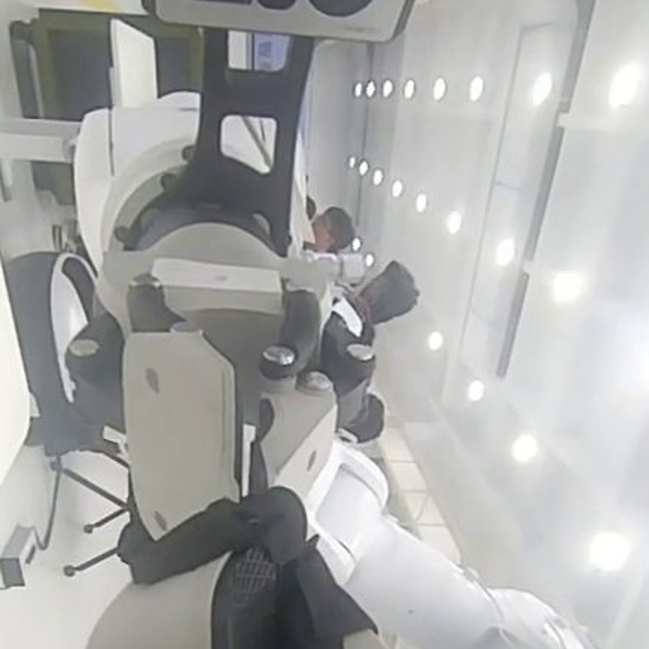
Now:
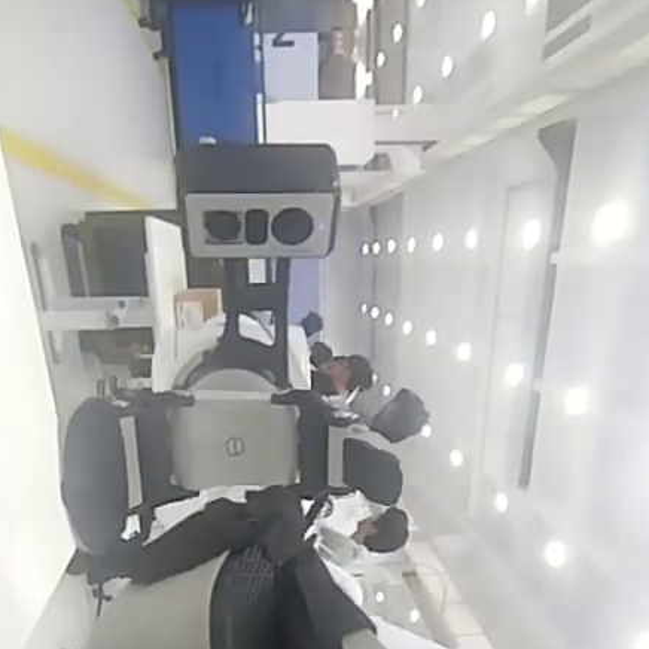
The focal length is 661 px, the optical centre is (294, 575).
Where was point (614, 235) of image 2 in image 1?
[628, 98]
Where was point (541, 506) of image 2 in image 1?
[515, 398]
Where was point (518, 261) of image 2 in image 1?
[524, 119]
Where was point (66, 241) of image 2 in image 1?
[15, 44]
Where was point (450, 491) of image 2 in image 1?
[425, 376]
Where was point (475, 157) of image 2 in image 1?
out of view
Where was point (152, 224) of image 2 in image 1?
[119, 29]
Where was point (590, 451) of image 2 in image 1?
[573, 344]
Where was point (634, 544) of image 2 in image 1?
[604, 444]
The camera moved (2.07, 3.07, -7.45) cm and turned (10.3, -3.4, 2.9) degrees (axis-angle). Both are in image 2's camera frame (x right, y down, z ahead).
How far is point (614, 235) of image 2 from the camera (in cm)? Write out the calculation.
Same point in image 1: (628, 98)
Lens distortion: small
Corrected for the turn = (628, 98) rotated by (-10.3, 3.4, -2.9) degrees = (620, 234)
Shift in x = 620 - 614 = 6 px, too small to triangulate
Depth: about 514.5 cm
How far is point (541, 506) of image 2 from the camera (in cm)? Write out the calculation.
Same point in image 1: (515, 398)
Lens distortion: small
Corrected for the turn = (515, 398) rotated by (-10.3, 3.4, -2.9) degrees = (545, 507)
Shift in x = 545 - 541 = 4 px, too small to triangulate
Depth: about 613.5 cm
